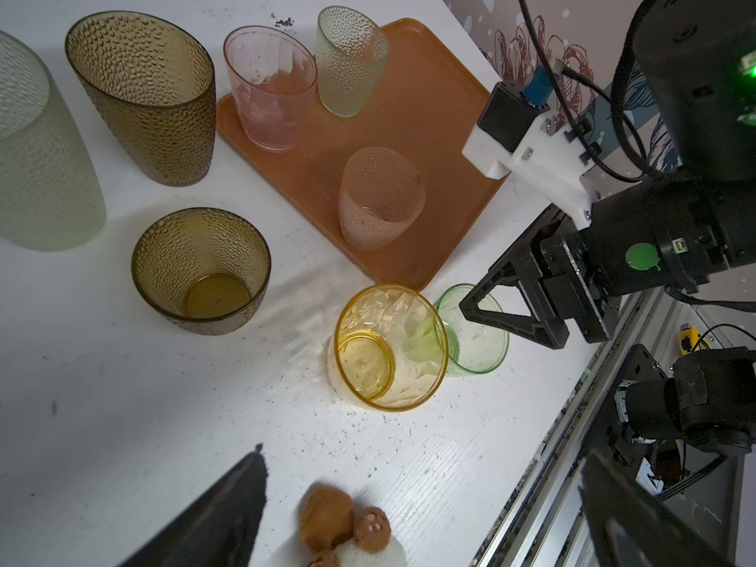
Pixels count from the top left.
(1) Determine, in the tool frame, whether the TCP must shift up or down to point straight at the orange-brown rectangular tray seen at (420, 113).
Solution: Move the gripper up.
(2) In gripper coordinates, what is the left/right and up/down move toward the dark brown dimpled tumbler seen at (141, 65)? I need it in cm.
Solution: Shift 21.1 cm to the left and 11.5 cm up.
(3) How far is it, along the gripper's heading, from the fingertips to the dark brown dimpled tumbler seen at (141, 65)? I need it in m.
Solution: 0.229 m.
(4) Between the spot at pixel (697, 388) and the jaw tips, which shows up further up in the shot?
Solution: In the shot, the spot at pixel (697, 388) appears further up.
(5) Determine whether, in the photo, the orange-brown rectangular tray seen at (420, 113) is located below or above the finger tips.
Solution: In the photo, the orange-brown rectangular tray seen at (420, 113) is above the finger tips.
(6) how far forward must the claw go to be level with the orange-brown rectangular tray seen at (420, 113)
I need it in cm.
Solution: Around 44.2 cm forward.
